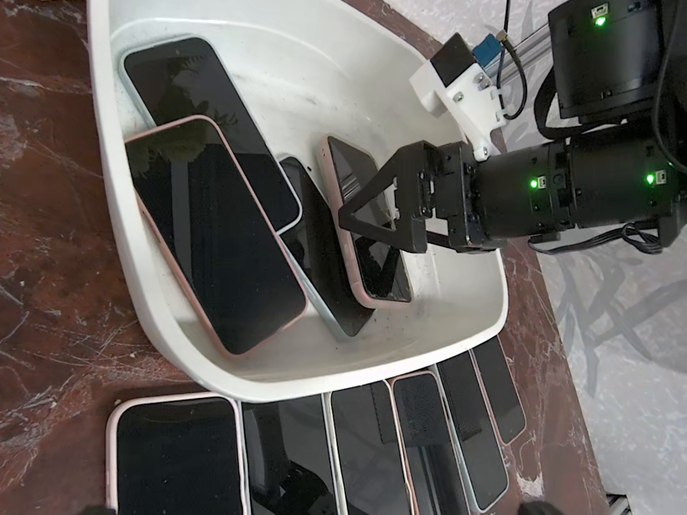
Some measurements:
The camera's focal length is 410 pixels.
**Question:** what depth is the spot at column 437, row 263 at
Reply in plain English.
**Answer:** Measured from the camera, the spot at column 437, row 263 is 460 mm away.

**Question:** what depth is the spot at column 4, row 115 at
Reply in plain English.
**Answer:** Measured from the camera, the spot at column 4, row 115 is 226 mm away.

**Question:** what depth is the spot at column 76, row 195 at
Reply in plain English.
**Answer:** Measured from the camera, the spot at column 76, row 195 is 239 mm away.

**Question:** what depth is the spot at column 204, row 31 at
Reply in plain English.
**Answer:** Measured from the camera, the spot at column 204, row 31 is 318 mm away.

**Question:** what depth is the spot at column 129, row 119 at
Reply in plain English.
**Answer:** Measured from the camera, the spot at column 129, row 119 is 275 mm away.

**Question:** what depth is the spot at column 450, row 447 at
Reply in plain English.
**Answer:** Measured from the camera, the spot at column 450, row 447 is 388 mm away.

